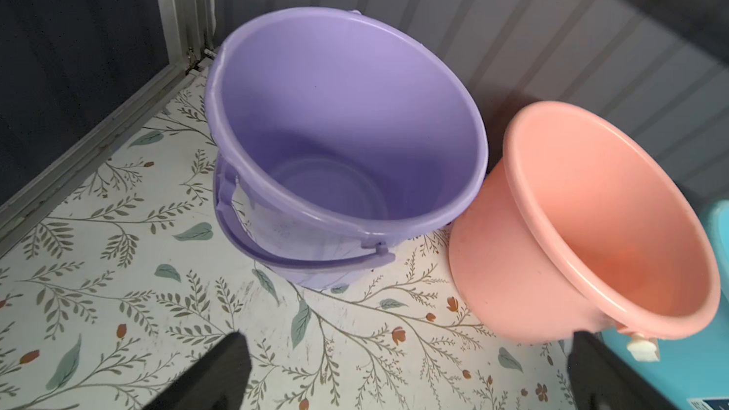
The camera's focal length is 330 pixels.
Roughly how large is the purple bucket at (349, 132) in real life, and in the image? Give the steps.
True size ≈ 19.4 cm
Edge pixels: (218, 156), (484, 133)
Size in pixels = sqrt((484 - 218)^2 + (156 - 133)^2) = 267 px
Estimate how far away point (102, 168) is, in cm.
32.1
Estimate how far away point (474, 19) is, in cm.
38.9
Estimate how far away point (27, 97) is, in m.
0.301
